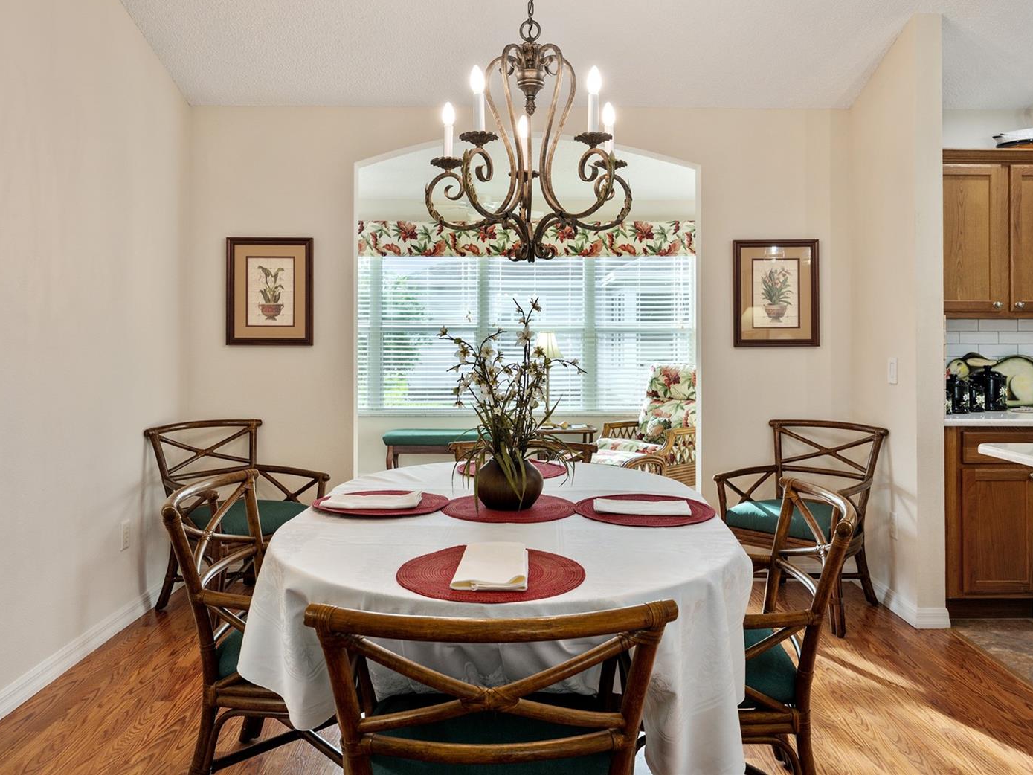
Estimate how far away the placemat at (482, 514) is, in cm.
237.0
